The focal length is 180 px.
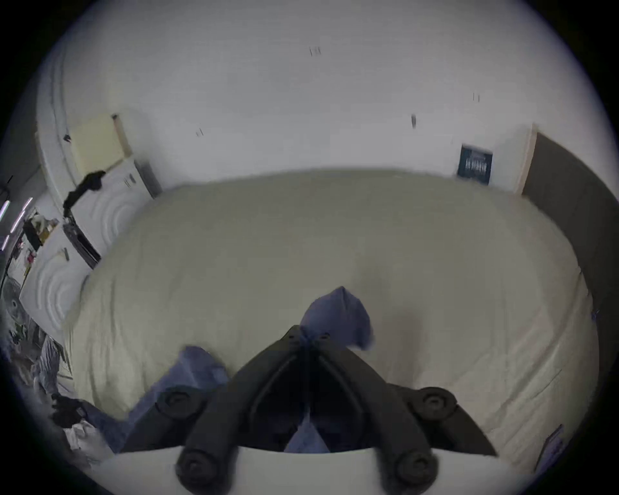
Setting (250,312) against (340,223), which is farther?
(340,223)

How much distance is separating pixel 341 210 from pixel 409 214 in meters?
0.17

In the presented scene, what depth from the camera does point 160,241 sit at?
50.1cm

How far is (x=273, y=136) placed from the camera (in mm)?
685

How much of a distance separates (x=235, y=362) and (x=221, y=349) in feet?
0.11

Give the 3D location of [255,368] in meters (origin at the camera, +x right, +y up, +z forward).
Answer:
(-0.023, -0.052, 0.066)

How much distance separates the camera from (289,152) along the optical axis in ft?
2.38

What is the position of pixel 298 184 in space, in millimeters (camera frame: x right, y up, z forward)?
(-37, 215, 602)

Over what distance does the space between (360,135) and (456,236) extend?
20.37 inches

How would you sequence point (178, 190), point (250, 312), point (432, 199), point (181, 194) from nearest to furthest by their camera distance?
point (250, 312)
point (432, 199)
point (181, 194)
point (178, 190)

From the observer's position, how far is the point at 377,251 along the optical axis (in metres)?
0.34

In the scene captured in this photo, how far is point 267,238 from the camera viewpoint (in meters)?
0.42

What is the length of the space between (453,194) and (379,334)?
499 millimetres

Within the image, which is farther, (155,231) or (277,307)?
(155,231)

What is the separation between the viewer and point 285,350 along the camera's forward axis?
0.08 m

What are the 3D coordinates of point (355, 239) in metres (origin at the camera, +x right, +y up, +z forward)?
(0.095, 0.016, 0.370)

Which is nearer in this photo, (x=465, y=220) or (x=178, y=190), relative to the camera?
(x=465, y=220)

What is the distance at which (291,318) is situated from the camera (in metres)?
0.27

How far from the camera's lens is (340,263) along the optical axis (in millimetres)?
333

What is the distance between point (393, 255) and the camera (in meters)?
0.33

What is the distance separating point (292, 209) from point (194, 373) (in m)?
0.43

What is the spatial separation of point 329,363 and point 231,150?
953mm

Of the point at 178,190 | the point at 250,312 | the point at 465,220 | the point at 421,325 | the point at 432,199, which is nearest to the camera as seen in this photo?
the point at 421,325
